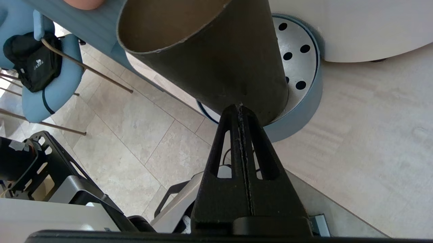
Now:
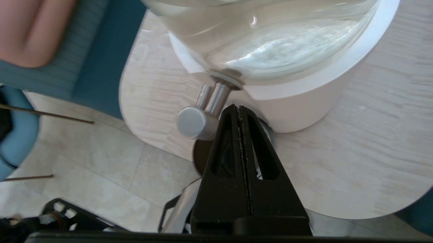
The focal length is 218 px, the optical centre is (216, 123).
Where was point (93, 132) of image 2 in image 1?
[129, 100]
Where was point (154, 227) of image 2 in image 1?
[154, 210]
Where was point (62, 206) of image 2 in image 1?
[45, 140]
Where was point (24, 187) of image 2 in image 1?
[62, 138]
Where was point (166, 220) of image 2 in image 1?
[167, 205]
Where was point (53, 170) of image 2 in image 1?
[87, 129]
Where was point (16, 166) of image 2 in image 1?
[53, 111]
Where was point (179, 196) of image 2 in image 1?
[186, 182]
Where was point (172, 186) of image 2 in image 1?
[186, 173]
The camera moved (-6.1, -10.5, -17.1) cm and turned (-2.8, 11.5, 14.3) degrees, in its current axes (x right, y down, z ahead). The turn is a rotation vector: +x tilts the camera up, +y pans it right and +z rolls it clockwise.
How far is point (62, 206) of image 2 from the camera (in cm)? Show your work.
Match in image 1: (45, 140)
Lens distortion: small
Corrected for the turn = (45, 140) rotated by (2.8, -11.5, -14.3) degrees = (-27, 188)
Shift in x = -27 - 62 = -89 px
Pixels from centre = -27 - 216 = -243 px
Depth = (focal length · move right - pixels from centre · move ahead) / shift = (218 · (-6.1) - (-243) · (-17.1)) / (-89) = (-1329.8 - 4155.3) / (-89) = -5485.1 / (-89) = 61.6 cm
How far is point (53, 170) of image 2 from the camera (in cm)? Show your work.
Match in image 1: (87, 129)
Lens distortion: small
Corrected for the turn = (87, 129) rotated by (2.8, -11.5, -14.3) degrees = (25, 161)
Shift in x = 25 - 53 = -28 px
Pixels from centre = 25 - 216 = -191 px
Depth = (focal length · move right - pixels from centre · move ahead) / shift = (218 · (-6.1) - (-191) · (-17.1)) / (-28) = (-1329.8 - 3266.1) / (-28) = -4595.9 / (-28) = 164.1 cm
